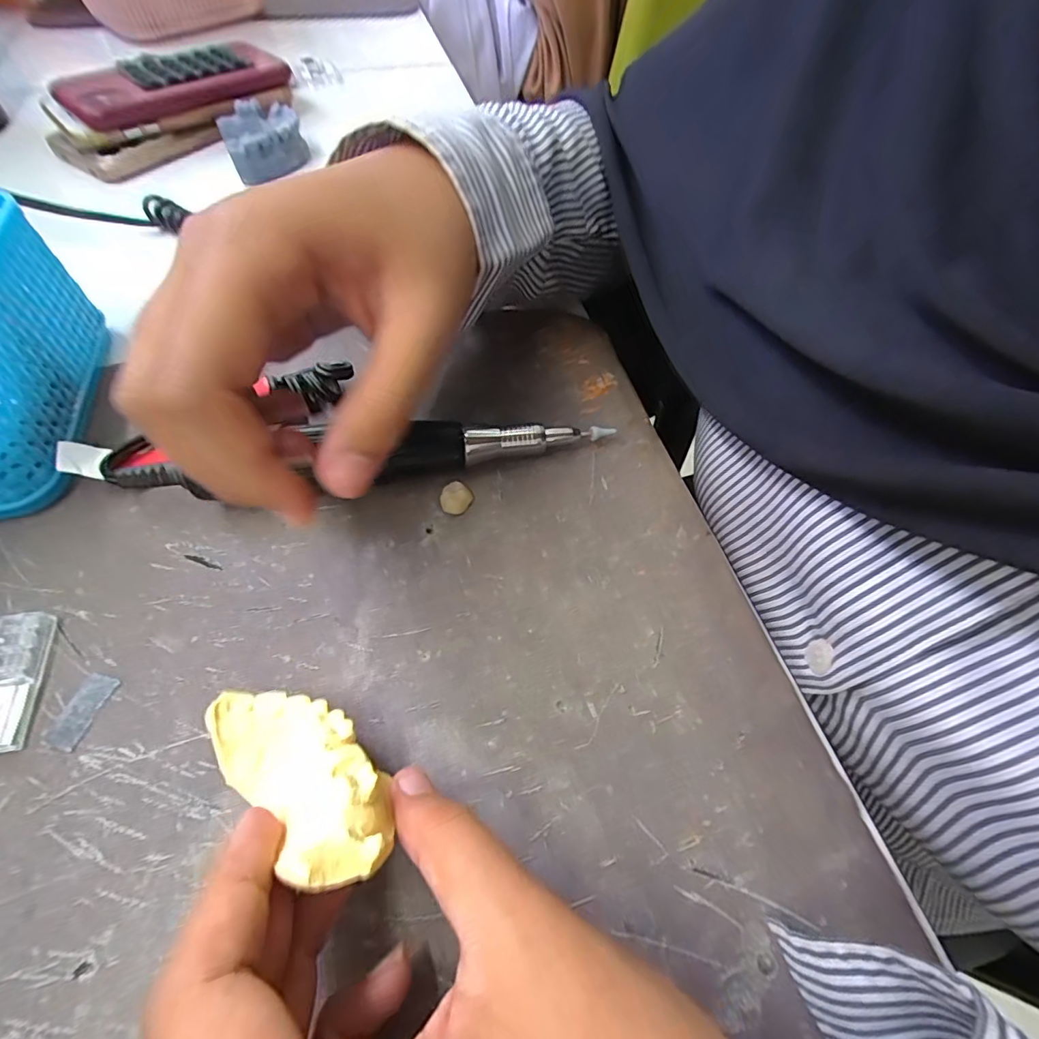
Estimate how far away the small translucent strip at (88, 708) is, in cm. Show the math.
Edge pixels: (106, 675), (55, 749)
Actual span: about 3.0 cm
Span in pixels = sqrt((106 - 55)^2 + (749 - 675)^2) = 90 px
Focal length: about 490 px
Depth = focal length * actual span / span in pixels = 490 * 3.0 / 90 = 16.3 cm
